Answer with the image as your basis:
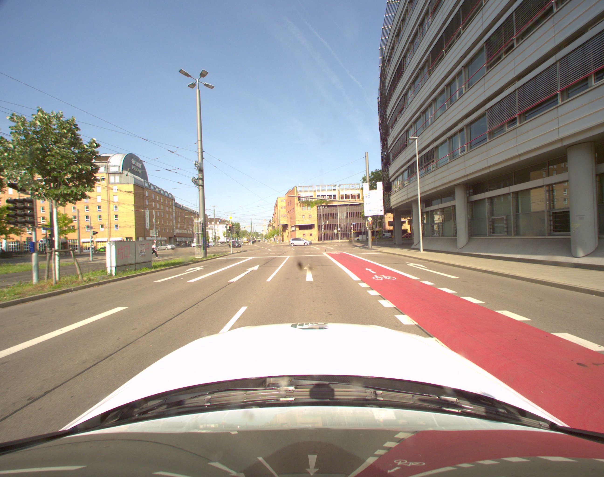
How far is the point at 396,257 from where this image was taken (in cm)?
1522

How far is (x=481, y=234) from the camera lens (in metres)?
13.4

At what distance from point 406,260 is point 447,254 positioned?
10.0 feet

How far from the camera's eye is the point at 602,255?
291 inches

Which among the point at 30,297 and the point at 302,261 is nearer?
the point at 30,297

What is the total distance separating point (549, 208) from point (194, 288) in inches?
562

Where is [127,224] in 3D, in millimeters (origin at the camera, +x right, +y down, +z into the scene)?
(-51932, -3670, 65621)

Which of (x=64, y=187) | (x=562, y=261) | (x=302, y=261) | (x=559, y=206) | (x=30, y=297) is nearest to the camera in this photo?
(x=30, y=297)

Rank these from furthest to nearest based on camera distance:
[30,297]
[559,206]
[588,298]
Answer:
[559,206] → [30,297] → [588,298]

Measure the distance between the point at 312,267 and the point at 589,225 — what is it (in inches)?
403

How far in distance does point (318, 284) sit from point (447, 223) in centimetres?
1785

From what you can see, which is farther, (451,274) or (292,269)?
(292,269)

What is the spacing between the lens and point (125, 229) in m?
65.6

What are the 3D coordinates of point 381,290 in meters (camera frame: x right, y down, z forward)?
(2.10, 1.48, 6.31)

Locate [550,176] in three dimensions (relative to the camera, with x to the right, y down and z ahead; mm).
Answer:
(10041, -2483, 9307)

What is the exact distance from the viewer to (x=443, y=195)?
16987mm

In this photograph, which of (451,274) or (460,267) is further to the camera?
(460,267)

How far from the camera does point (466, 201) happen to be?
1376cm

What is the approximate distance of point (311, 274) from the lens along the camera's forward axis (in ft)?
30.1

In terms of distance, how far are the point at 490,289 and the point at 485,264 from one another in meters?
4.46

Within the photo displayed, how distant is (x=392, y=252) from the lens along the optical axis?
1840 cm

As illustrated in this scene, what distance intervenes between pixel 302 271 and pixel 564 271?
9079mm

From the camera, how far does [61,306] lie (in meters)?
5.32
